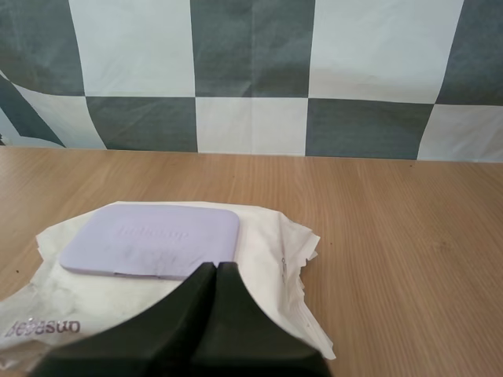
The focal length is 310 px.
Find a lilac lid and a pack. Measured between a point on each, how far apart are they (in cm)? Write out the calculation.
Lilac lid: pixel (154, 240), depth ≈ 19.7 cm
Pack: pixel (267, 259), depth ≈ 19.5 cm
Difference across the image ≈ 7.4 cm
Depth difference = 19.7 - 19.5 = 0.2 cm
Total distance = sqrt(difference across the image^2 + depth difference^2) = sqrt(7.4^2 + 0.2^2) = 7.4 cm
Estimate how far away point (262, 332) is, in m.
0.062
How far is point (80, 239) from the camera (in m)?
0.201
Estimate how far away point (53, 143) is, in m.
0.482
